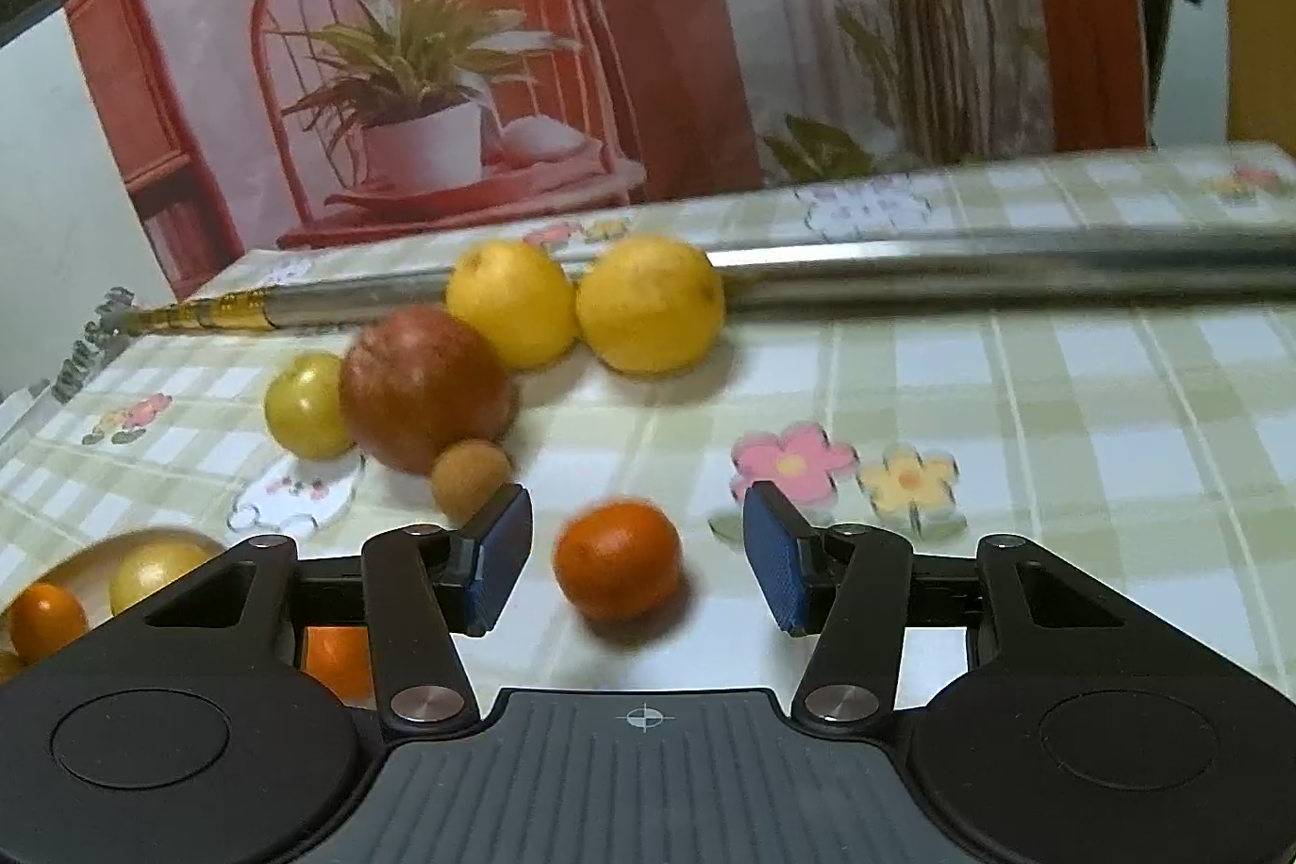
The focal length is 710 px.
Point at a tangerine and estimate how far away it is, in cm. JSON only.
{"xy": [619, 552], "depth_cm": 18.2}
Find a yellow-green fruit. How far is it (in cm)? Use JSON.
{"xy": [508, 291], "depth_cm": 28.4}
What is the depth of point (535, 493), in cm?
24.8
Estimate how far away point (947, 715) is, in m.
0.051
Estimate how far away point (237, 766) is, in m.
0.041
